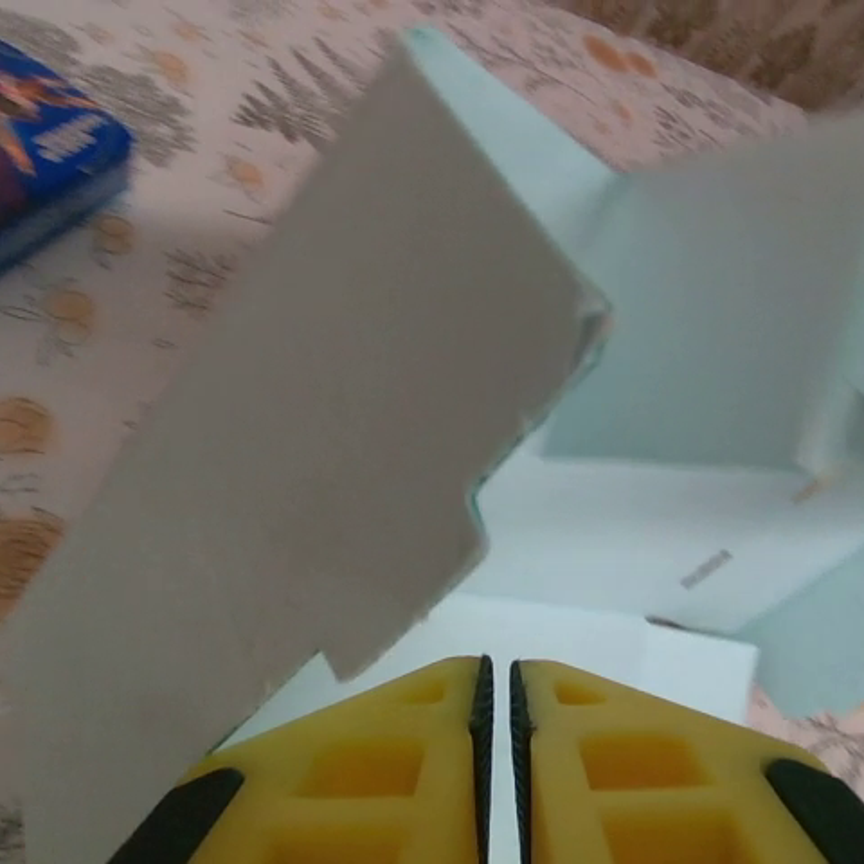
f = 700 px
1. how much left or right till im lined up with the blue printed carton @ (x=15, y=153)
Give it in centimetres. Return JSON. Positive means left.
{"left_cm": 13.6}
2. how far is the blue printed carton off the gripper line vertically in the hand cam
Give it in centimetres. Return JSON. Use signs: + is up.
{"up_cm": 5.7}
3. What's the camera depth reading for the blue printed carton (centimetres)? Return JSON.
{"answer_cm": 19.4}
